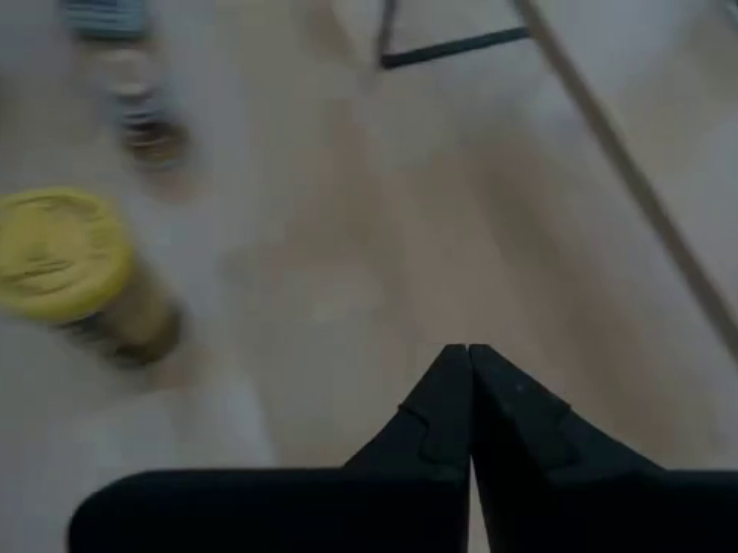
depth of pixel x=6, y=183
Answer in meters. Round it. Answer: About 0.30m
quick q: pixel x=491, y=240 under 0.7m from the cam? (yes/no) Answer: Yes
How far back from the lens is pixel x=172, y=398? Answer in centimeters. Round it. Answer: About 27cm
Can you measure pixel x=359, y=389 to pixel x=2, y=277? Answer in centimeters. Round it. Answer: About 17cm
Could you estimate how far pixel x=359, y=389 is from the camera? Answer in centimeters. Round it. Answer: About 29cm
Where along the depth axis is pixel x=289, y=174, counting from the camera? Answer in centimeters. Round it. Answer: About 33cm
